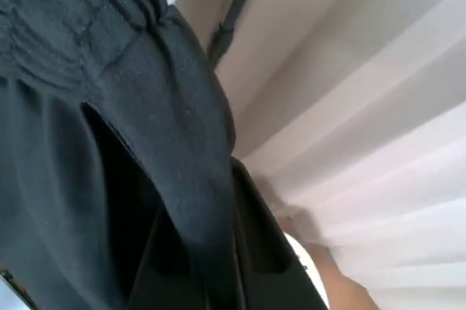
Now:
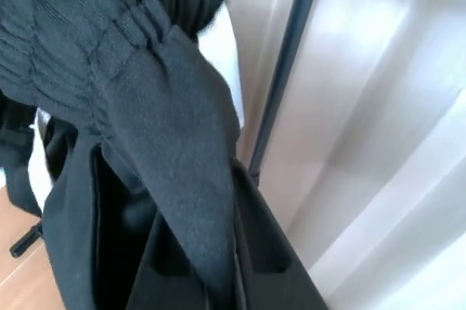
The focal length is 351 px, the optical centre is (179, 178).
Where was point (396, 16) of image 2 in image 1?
out of view
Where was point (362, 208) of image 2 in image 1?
[326, 93]
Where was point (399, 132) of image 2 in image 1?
[390, 12]
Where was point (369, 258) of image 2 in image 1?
[317, 144]
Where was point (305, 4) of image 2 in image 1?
out of view
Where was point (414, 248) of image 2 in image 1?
[361, 140]
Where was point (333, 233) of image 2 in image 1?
[290, 115]
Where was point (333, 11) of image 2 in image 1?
out of view
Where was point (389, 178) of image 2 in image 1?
[362, 64]
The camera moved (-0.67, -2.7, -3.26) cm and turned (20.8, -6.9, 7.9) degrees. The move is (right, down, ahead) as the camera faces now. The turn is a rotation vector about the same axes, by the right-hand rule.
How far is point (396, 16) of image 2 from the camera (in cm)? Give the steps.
Same point in image 1: out of view, so can't triangulate
Depth by eye: about 47.4 cm
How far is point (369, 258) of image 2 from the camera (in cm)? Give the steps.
Same point in image 1: (317, 144)
Lens distortion: small
With the camera's turn undone = (317, 144) rotated by (-20.8, 6.9, -7.9) degrees = (375, 252)
Shift in x = 375 - 369 = 6 px, too small to triangulate
Depth by eye: about 88.3 cm
